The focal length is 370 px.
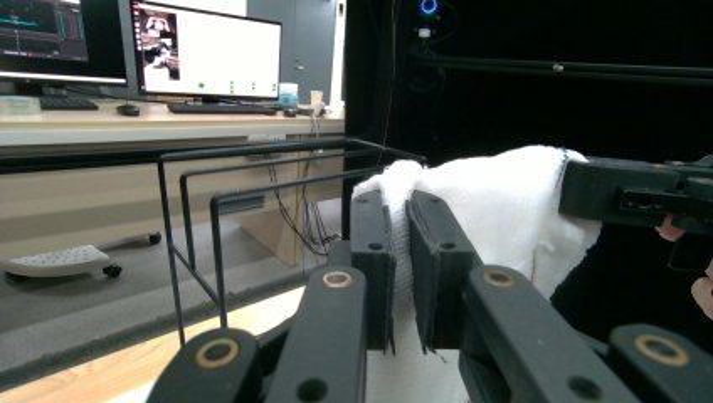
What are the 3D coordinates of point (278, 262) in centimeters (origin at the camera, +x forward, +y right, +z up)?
(189.5, -40.9, -31.7)

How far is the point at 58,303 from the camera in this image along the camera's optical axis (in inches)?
56.49

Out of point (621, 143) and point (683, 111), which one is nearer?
point (683, 111)

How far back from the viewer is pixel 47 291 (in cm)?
149.3

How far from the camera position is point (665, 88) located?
901 mm

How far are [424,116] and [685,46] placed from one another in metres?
0.82

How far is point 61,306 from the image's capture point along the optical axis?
4.645ft

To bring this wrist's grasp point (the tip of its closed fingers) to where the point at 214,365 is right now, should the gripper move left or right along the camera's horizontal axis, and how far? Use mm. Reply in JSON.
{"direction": "left", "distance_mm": 30}

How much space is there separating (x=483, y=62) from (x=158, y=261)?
5.546ft

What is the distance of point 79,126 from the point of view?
3.635 ft

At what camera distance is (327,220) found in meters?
2.01

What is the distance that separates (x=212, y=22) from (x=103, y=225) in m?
0.95

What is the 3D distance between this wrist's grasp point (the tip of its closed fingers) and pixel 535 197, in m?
0.07

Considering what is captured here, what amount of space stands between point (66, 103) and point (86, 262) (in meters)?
0.67

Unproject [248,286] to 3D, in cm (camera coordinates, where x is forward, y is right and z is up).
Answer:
(166.4, -49.8, -38.6)

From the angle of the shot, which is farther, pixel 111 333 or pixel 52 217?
pixel 111 333

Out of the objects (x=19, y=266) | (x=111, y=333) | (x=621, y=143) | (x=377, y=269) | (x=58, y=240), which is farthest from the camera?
(x=19, y=266)

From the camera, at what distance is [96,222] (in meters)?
1.25

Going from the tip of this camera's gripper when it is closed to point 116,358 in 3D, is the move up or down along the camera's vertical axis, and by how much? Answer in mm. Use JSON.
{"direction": "down", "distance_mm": 186}

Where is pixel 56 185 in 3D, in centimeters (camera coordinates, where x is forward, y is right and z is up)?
(114.3, -95.0, 5.2)

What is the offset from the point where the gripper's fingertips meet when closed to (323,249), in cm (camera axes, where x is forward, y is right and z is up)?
(189.3, -19.3, -25.4)

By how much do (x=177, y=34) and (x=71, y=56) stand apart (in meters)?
0.39

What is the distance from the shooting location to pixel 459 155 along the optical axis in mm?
1448

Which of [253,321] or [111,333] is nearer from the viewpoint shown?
[253,321]

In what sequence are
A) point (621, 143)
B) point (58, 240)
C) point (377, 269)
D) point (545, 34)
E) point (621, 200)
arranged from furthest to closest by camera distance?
point (58, 240), point (545, 34), point (621, 143), point (621, 200), point (377, 269)

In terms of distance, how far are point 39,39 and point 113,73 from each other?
0.23m

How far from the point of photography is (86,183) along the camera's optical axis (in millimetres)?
1193
